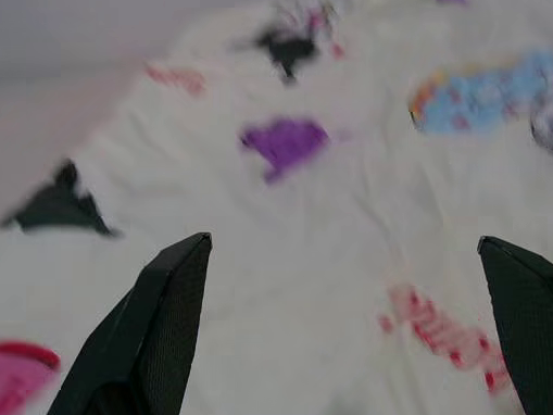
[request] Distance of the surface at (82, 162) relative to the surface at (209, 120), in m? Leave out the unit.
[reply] 0.142
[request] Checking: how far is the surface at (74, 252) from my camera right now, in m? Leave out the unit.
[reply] 0.367
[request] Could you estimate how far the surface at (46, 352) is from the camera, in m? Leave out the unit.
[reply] 0.295
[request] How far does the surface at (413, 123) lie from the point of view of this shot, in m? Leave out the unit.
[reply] 0.402
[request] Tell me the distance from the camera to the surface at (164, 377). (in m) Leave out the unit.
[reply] 0.077
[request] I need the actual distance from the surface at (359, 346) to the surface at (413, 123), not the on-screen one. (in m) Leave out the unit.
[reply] 0.233
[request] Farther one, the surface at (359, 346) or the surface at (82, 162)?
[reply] surface at (82, 162)
